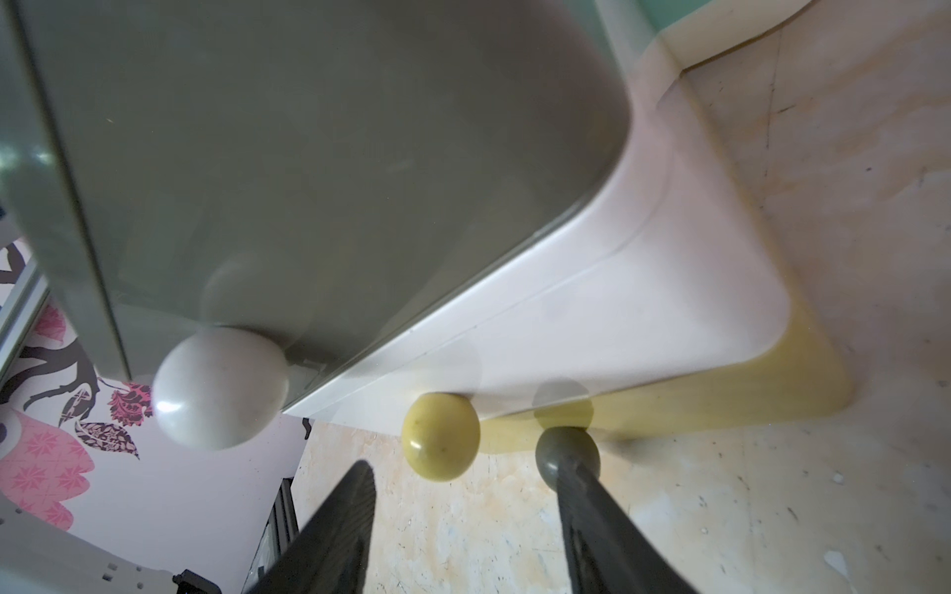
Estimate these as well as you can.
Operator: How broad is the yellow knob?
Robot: approx. 0.03 m
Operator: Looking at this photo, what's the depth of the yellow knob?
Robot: approx. 0.11 m
